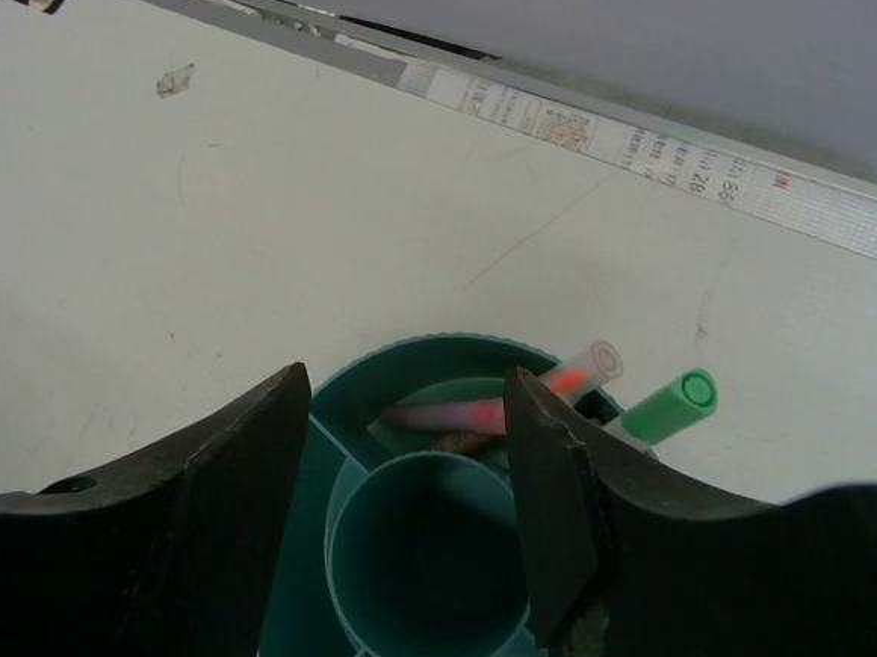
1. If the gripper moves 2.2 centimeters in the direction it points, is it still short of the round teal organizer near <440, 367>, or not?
yes
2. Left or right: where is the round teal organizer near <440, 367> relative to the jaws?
right
